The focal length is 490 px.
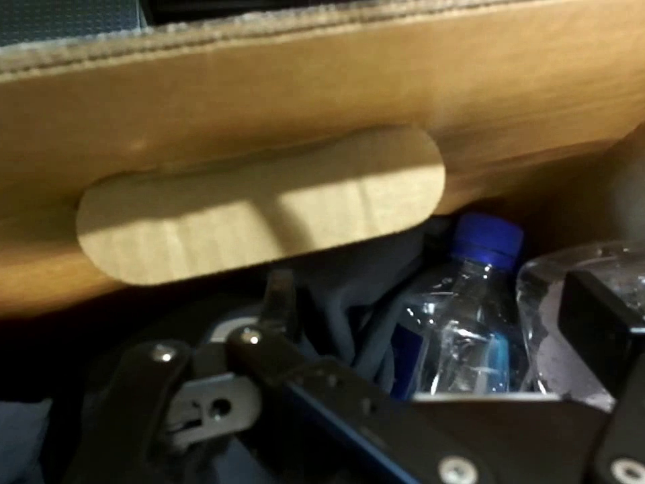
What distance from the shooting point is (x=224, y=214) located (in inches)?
5.35

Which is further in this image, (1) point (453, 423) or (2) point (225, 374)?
(2) point (225, 374)

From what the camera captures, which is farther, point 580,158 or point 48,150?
point 580,158

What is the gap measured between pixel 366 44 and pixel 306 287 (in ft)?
0.38

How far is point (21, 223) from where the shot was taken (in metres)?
0.14

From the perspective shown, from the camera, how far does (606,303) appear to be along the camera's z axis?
133 mm

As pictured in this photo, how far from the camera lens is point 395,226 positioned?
144mm

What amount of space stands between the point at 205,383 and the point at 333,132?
2.90 inches

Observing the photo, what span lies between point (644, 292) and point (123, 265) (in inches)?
6.19

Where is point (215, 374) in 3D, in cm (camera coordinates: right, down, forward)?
(-2.4, 3.0, 11.3)

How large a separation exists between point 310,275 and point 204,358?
0.09 meters

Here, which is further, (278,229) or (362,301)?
(362,301)

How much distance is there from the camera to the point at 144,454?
0.08m

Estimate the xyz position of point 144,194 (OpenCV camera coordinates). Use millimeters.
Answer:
(-47, -13, 133)

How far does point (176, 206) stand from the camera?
134 millimetres

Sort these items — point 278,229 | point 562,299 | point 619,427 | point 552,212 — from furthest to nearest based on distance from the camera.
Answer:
point 552,212, point 562,299, point 278,229, point 619,427

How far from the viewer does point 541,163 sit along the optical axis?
20.1 centimetres

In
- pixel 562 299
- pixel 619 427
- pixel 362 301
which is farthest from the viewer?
pixel 362 301

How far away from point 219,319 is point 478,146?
11.4cm

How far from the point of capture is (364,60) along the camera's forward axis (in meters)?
0.11

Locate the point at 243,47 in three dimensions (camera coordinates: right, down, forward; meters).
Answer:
(-0.015, -0.038, 0.097)

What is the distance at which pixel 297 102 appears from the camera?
119 mm

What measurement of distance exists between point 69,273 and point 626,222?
22.7 cm
